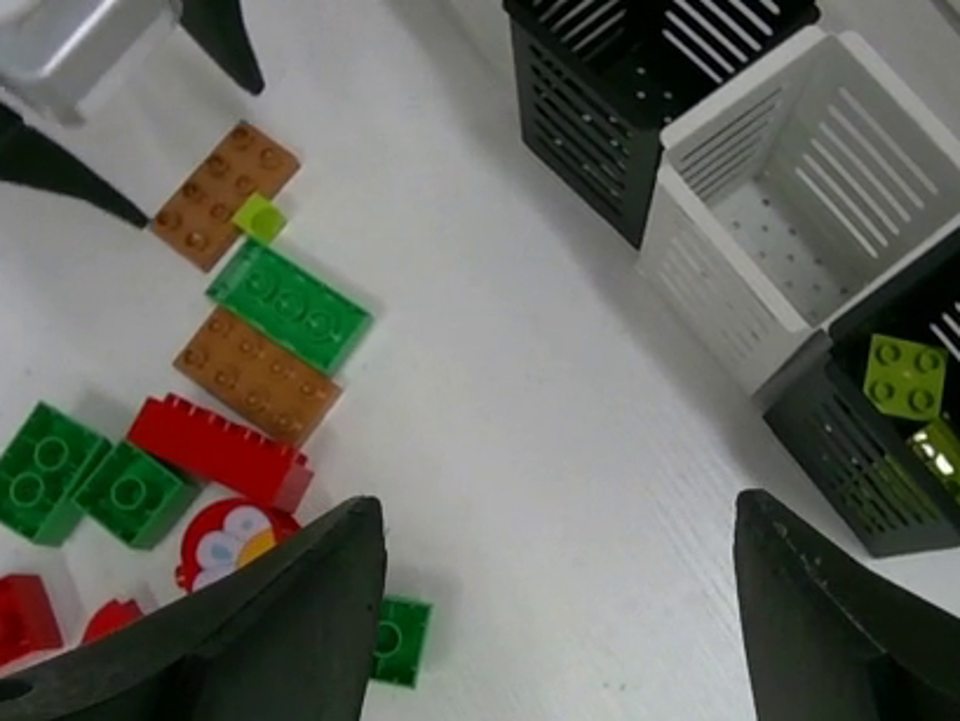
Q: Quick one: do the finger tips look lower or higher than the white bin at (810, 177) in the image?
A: lower
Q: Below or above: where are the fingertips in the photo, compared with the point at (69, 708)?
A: above
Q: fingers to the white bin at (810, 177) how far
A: 27.2 cm
